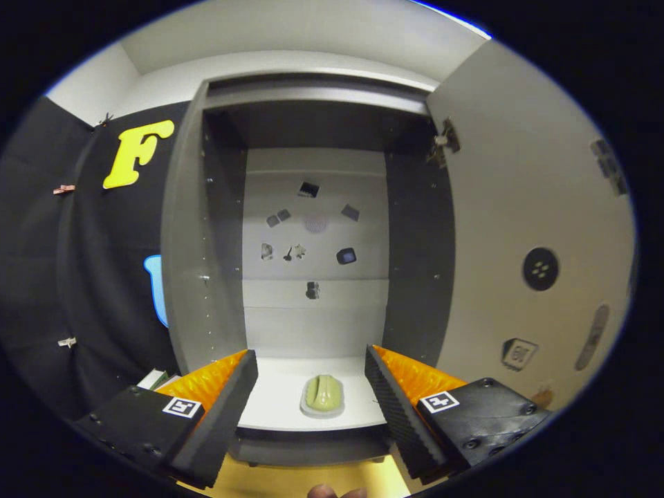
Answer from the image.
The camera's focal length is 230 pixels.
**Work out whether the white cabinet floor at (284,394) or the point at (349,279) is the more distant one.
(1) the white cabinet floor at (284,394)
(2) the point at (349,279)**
2

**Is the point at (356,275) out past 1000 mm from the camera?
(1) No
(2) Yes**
1

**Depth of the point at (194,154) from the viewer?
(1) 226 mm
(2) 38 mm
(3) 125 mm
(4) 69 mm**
1

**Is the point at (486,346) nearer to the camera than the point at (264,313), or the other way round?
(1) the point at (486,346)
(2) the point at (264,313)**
1

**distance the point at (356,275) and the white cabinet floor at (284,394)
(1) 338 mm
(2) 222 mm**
1

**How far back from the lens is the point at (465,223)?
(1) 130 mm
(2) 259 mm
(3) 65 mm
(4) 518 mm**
2

